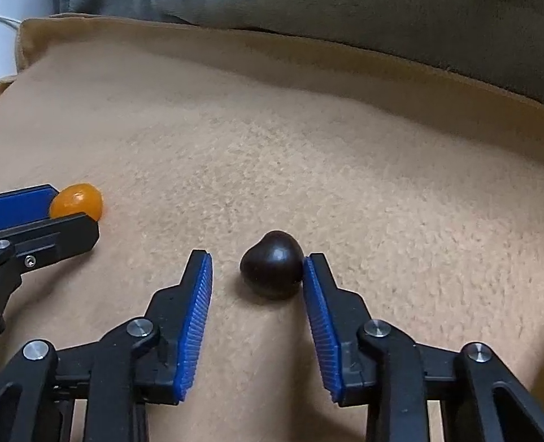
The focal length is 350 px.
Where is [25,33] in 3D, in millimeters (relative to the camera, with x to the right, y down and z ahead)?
(-238, -173, 236)

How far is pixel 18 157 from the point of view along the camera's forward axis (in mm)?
193

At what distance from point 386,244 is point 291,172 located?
5.6 centimetres

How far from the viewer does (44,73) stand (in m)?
0.24

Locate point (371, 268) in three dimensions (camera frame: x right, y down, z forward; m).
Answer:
(0.041, 0.020, 0.137)

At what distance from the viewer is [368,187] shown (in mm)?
155

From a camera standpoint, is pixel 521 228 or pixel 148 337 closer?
pixel 148 337

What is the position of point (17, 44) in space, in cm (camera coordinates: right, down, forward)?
(-25.0, -16.4, 23.9)

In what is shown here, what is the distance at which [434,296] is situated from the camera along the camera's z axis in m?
0.13

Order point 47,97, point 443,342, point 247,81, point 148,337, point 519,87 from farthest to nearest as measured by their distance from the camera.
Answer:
1. point 47,97
2. point 247,81
3. point 519,87
4. point 443,342
5. point 148,337

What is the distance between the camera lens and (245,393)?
118mm

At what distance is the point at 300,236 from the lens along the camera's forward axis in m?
0.15

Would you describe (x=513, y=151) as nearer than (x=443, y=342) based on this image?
No

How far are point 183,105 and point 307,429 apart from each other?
0.590ft

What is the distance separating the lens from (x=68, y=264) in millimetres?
152

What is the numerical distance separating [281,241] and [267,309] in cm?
2.9

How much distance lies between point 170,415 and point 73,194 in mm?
112

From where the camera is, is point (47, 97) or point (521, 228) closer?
point (521, 228)

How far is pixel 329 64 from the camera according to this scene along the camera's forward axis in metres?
0.19

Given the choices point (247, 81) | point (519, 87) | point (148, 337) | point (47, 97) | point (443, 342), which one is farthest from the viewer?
point (47, 97)

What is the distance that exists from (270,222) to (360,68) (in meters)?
0.11

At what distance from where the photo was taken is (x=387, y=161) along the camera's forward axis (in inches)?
6.30

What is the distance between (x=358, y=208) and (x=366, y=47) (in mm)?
95
